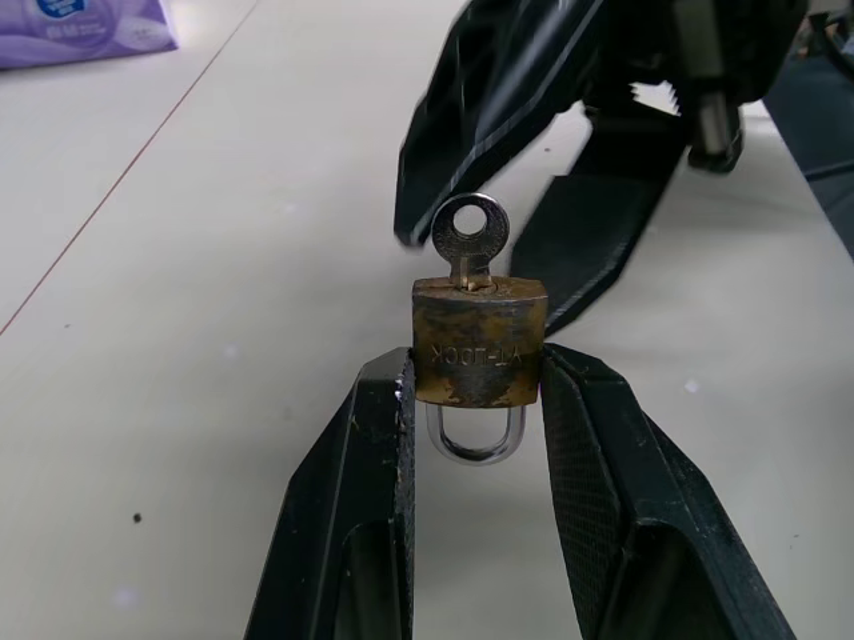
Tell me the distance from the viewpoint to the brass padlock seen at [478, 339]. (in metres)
0.093 m
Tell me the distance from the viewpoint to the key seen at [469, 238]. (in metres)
0.094 m
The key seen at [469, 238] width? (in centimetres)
1.3 cm
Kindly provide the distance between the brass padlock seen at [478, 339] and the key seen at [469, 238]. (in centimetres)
1.8 cm
